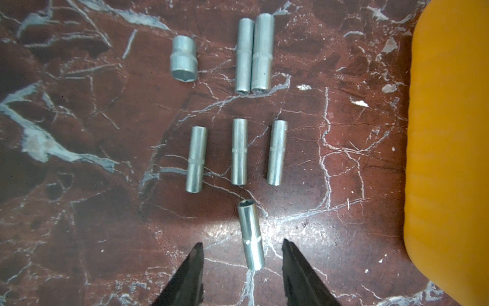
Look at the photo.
If the short socket at (184, 53) slid into the steel socket at (265, 21), which way would the steel socket at (265, 21) get knocked from the camera's view, right or left?
right
Were the short socket at (184, 53) and the steel socket at (265, 21) swapped, would the camera then see the steel socket at (265, 21) to the left or right of the short socket at (184, 53)?
left
In a NumPy image array indexed as img[row, col] with row 0 at the top, is the row index of the long socket at (247, 206) larger than that of the steel socket at (265, 21)?
yes
